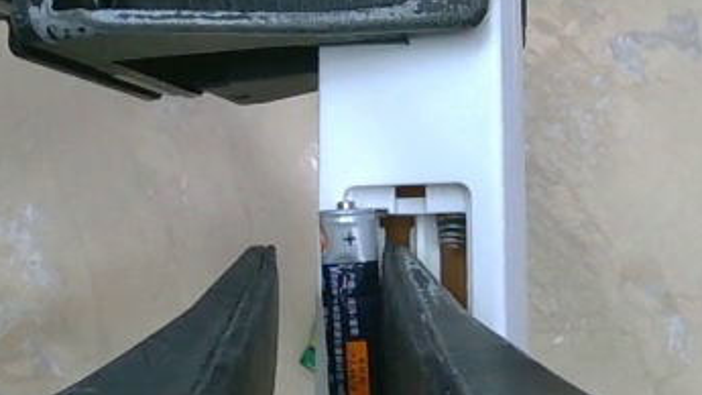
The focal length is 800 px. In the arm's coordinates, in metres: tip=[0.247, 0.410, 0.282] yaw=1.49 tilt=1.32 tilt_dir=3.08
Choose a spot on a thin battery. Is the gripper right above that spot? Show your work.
Thin battery: at (348, 231)
Spot straight below the gripper: (328, 263)
Gap right in the image ≈ 0.005 m
Gap up in the image ≈ 0.001 m
Image right, in the arm's axes = (cos(yaw), sin(yaw)) = (cos(1.49), sin(1.49)) = (0.081, 0.997)
Image up, in the arm's axes = (-sin(yaw), cos(yaw)) = (-0.997, 0.081)
Move = gap right · image right + gap up · image up = 0.005 · (0.081, 0.997) + 0.001 · (-0.997, 0.081) = (-0.001, 0.005) m
Goal = tip + move = (0.247, 0.410) + (-0.001, 0.005) = (0.246, 0.415) m
Length of the move = √((-0.001)² + 0.005²) = 0.005 m
Lined up (within 0.02 m)? 0.005 < 0.02, so yes
